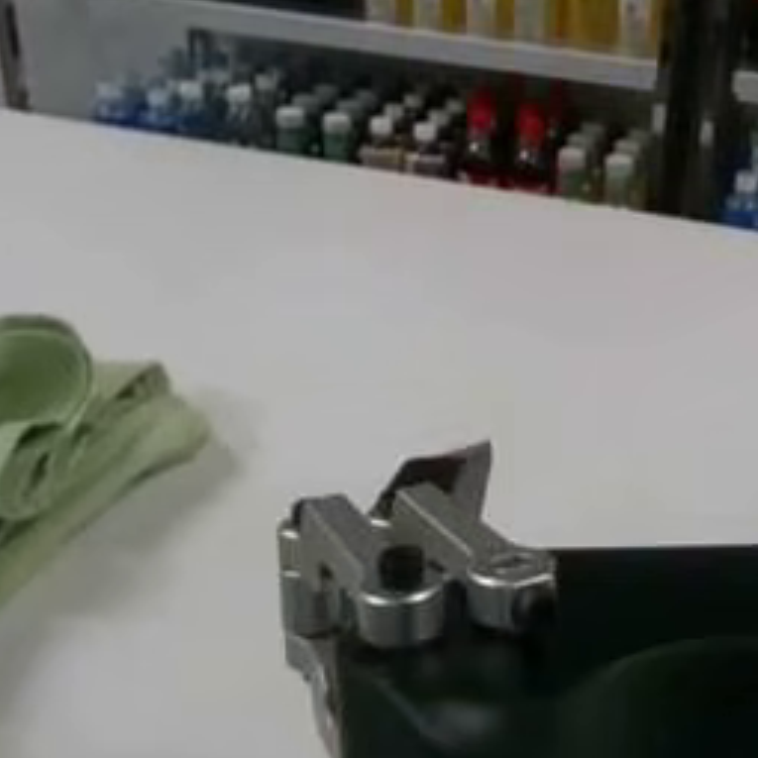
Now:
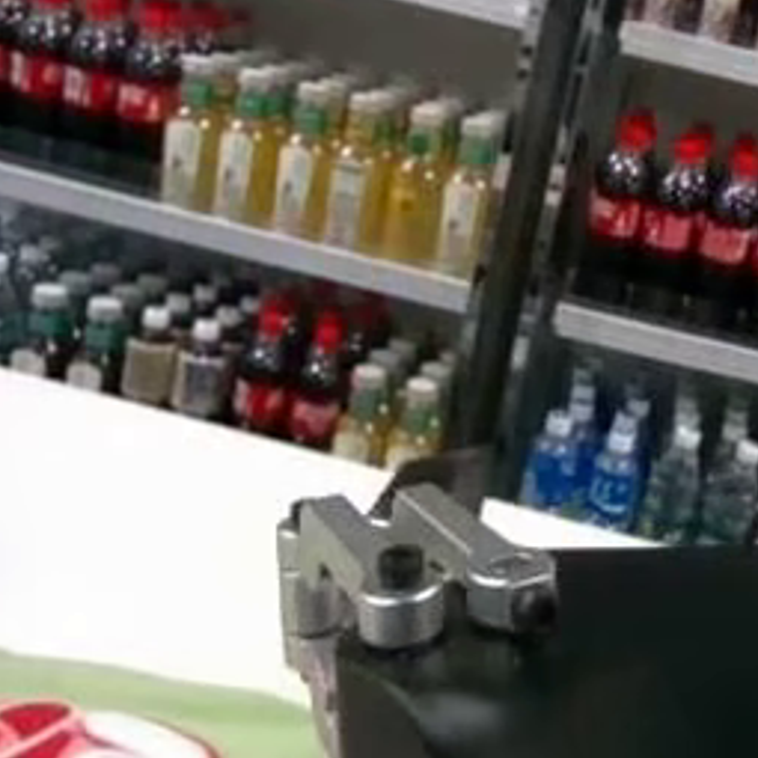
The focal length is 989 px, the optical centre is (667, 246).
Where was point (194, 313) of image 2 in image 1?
[411, 119]
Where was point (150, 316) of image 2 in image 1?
[376, 125]
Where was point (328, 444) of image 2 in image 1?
hidden
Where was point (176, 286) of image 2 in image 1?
[388, 97]
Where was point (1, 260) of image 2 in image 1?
[245, 91]
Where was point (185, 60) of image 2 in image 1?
out of view
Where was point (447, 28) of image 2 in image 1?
out of view
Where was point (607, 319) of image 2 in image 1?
out of view
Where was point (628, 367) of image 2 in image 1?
out of view
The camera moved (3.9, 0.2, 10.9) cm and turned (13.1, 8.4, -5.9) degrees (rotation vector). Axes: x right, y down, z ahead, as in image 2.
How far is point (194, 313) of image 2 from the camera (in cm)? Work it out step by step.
In image 1: (411, 119)
Lens distortion: small
Corrected for the turn = (411, 119) rotated by (-13.1, -8.4, 5.9) degrees = (254, 311)
Disparity in x = 254 - 194 = 60 px
Pixels from centre = 254 - 667 = -413 px
Depth = (focal length * move right - pixels from centre * move ahead) / disparity = (989 * 3.9 - (-413) * 10.9) / 60 = (3857.1 - (-4501.7)) / 60 = 8358.8 / 60 = 139.3 cm
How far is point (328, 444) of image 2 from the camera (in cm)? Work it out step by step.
In image 1: hidden, so can't triangulate
Depth ≈ 128.9 cm
